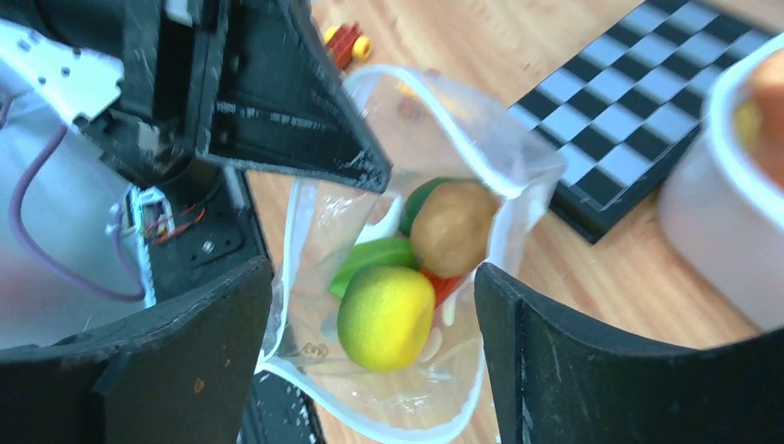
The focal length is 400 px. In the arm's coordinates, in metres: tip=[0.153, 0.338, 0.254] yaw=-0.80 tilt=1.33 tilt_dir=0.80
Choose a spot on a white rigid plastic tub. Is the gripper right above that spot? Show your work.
White rigid plastic tub: pixel (719, 199)
Where the gripper would land: (401, 329)
Offset right in the image ≈ 0.233 m
Offset up in the image ≈ 0.090 m
Image right, in the arm's axes = (cos(yaw), sin(yaw)) = (cos(-0.80), sin(-0.80)) = (0.697, -0.717)
Image up, in the arm's axes = (-sin(yaw), cos(yaw)) = (0.717, 0.697)
Move = offset right × image right + offset up × image up = 0.233 × (0.697, -0.717) + 0.090 × (0.717, 0.697) = (0.227, -0.104) m
New position = tip + move = (0.153, 0.338) + (0.227, -0.104) = (0.380, 0.234) m
Distance to move = √(0.227² + (-0.104)²) = 0.250 m
Lined up (within 0.02 m)? 0.250 ≥ 0.02, so no
